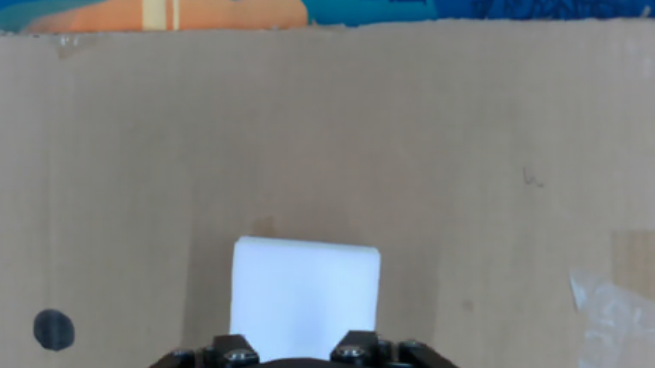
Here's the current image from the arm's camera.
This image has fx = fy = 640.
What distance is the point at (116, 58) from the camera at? 33 cm.
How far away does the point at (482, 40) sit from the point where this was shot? 33 cm.
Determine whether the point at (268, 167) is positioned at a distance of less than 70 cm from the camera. Yes.
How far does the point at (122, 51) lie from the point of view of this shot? 33 cm.
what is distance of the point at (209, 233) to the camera 33 cm.
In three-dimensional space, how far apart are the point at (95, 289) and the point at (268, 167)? 11 cm.
